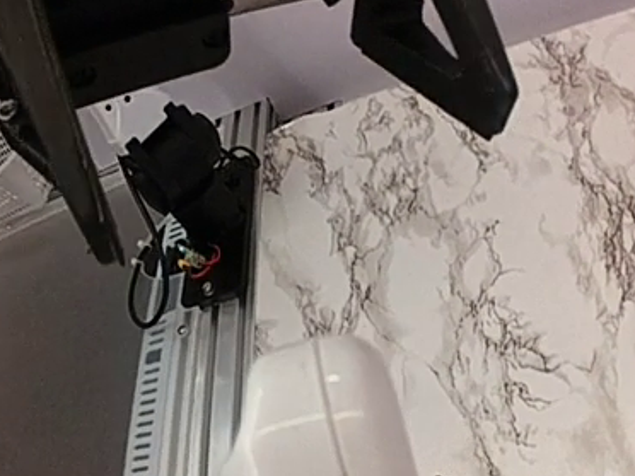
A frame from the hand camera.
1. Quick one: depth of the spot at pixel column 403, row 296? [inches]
18.4
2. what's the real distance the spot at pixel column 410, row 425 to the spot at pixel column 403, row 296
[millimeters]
113
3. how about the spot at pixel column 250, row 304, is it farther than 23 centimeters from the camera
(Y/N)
Y
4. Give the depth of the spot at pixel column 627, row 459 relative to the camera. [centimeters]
31.2
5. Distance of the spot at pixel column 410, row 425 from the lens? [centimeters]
39.3
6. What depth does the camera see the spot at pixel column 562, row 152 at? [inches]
19.3
